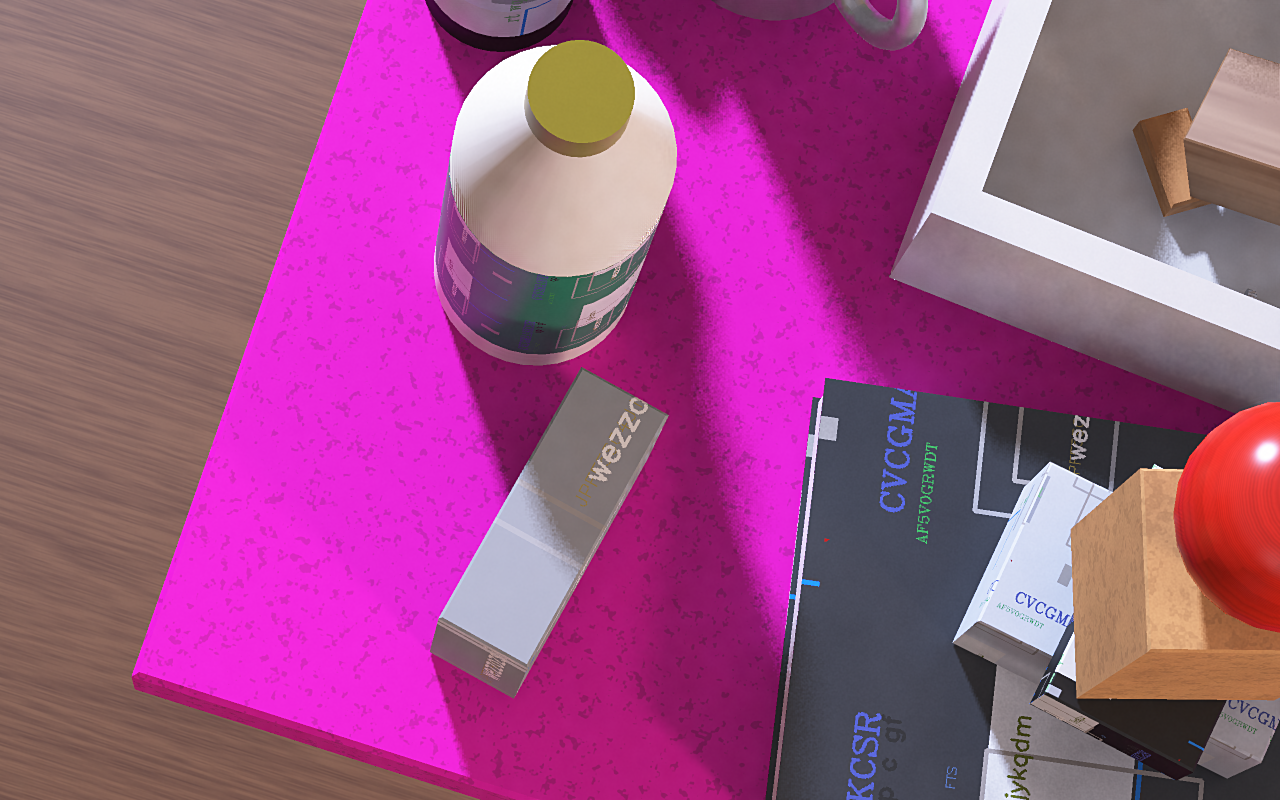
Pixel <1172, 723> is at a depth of 100.6 cm.
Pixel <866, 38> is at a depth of 110.5 cm.
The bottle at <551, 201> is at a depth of 96.4 cm.
